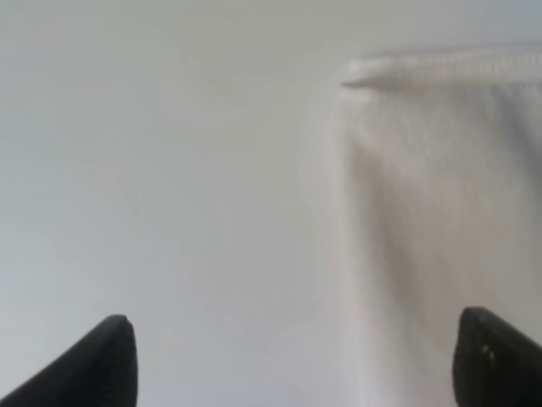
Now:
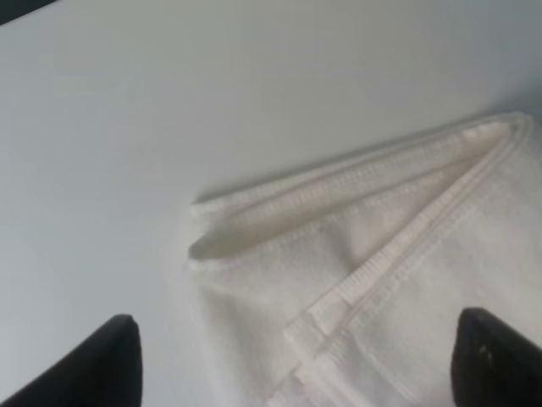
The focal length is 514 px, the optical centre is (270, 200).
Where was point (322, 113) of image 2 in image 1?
out of view
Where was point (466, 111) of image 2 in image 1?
out of view
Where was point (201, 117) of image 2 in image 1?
out of view
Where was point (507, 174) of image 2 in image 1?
out of view
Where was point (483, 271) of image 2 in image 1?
out of view
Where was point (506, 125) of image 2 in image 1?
out of view
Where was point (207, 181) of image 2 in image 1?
[373, 38]
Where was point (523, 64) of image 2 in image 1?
out of view
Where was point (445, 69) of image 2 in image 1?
out of view
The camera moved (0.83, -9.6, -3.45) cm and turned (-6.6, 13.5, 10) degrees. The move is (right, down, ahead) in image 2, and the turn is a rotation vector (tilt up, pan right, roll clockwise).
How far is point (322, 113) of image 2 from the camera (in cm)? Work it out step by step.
In image 1: out of view, so can't triangulate
Estimated depth: about 27.8 cm
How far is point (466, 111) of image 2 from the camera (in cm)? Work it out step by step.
In image 1: out of view, so can't triangulate
Estimated depth: about 29.0 cm
